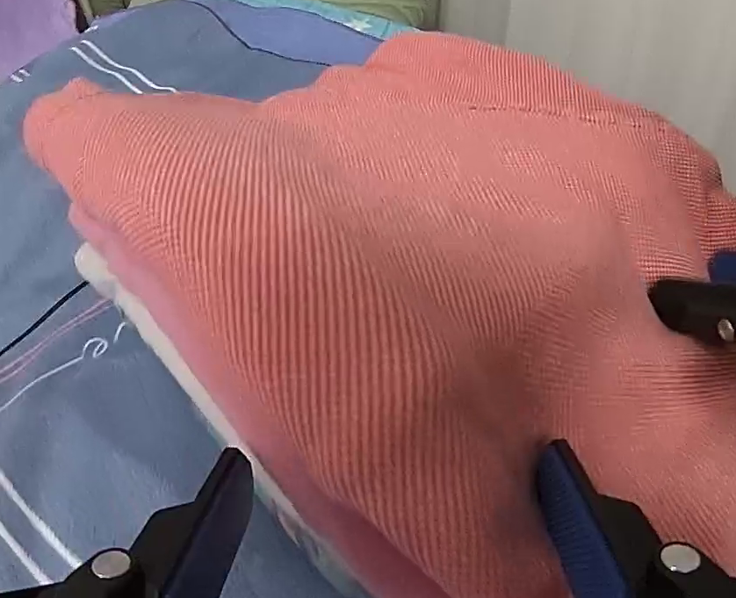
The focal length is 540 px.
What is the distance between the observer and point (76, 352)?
9.46 inches

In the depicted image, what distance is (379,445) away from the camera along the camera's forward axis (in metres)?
0.096

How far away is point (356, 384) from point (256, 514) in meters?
0.082

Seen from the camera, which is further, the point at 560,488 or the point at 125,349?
the point at 125,349

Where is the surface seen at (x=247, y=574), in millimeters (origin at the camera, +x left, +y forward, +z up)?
(36, 141, -80)

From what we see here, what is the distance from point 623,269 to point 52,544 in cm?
20.8

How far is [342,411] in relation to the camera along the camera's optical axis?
0.321 ft

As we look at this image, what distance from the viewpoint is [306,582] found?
0.457 ft

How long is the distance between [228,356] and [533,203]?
0.339ft

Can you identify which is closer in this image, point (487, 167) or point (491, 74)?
point (487, 167)

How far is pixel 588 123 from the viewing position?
7.51 inches

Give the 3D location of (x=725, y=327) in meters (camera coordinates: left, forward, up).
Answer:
(-0.101, 0.129, -0.007)

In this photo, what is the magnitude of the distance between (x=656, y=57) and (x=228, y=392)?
80.2cm

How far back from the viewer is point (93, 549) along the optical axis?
146 millimetres

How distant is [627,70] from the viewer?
0.694 metres

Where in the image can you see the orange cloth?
(407, 273)

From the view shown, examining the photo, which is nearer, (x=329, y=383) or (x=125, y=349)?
(x=329, y=383)

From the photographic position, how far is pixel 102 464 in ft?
0.568
